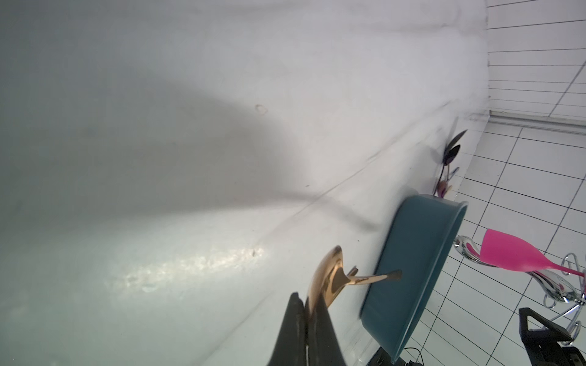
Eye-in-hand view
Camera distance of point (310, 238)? Around 160 millimetres.
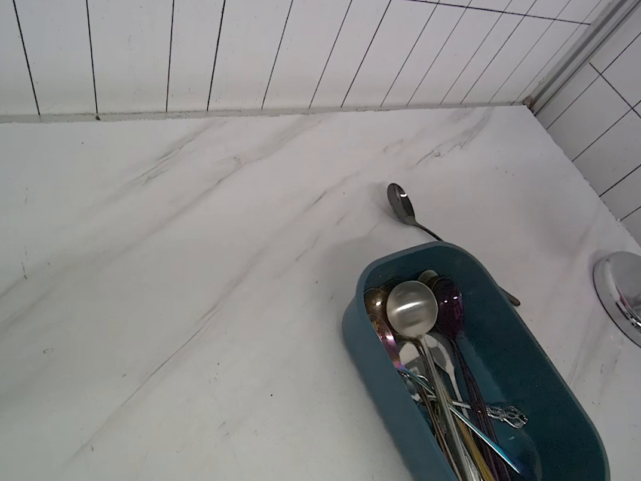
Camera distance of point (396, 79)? Around 628 millimetres.
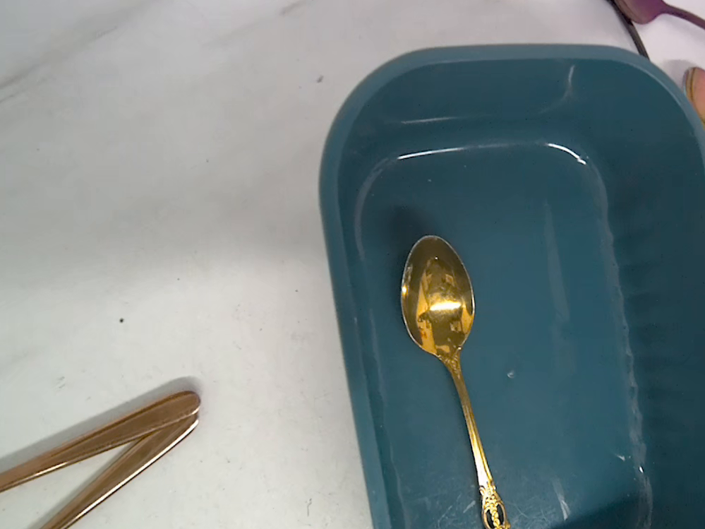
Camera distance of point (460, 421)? Around 215 millimetres.
